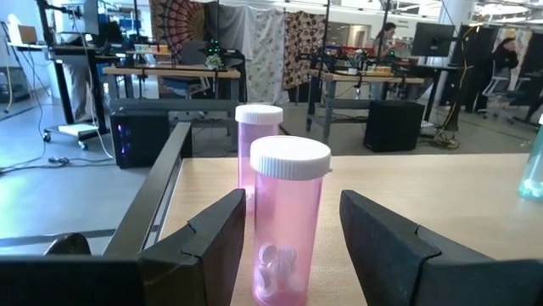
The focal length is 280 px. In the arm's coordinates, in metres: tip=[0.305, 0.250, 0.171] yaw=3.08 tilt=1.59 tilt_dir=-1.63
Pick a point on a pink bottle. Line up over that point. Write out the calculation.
Pink bottle: pixel (289, 157)
Spot straight below the gripper: (298, 203)
Error right in the picture: about -0.006 m
Error up in the picture: about -0.012 m (measured parallel to the ground, though from here the point appears above the landing spot)
Picture right, in the arm's axes = (cos(yaw), sin(yaw)) = (cos(3.08), sin(3.08)) = (-0.998, 0.062)
Picture up, in the arm's axes = (-sin(yaw), cos(yaw)) = (-0.062, -0.998)
Move = error right * picture right + error up * picture up = -0.006 * (-0.998, 0.062) + (-0.012) * (-0.062, -0.998) = (0.007, 0.012) m
Goal = tip + move = (0.305, 0.250) + (0.007, 0.012) = (0.312, 0.262) m
Distance to move = sqrt(0.007^2 + 0.012^2) = 0.014 m
Lined up before moving (within 0.02 m)? 0.014 < 0.02, so yes
